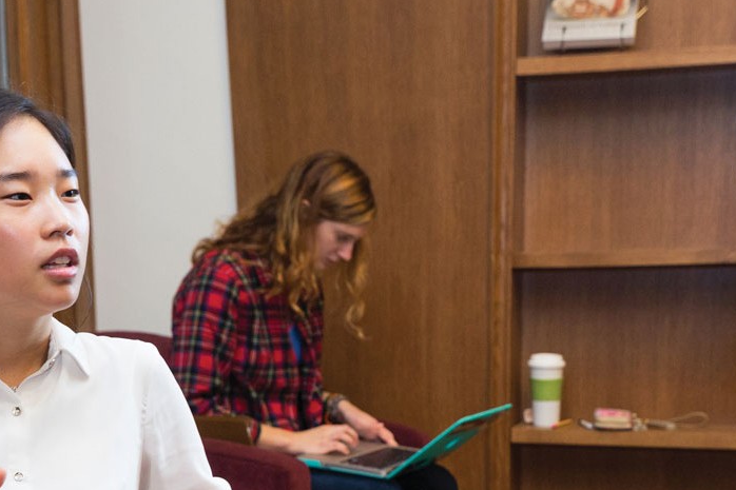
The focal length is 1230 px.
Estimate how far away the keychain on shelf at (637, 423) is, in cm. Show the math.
Edge pixels: (581, 419), (702, 424)
Physical size ≈ 34.4 cm
Size in the image = √((702 − 581)² + (424 − 419)²) = 121 px
Depth = focal length × physical size / size in the image = 1230 × 34.4 / 121 = 349.7 cm
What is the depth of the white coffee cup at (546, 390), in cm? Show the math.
Edge pixels: (546, 352), (546, 428)
Physical size ≈ 21.2 cm
Size in the image = 428 − 352 = 76 px
Depth = focal length × physical size / size in the image = 1230 × 21.2 / 76 = 343.1 cm
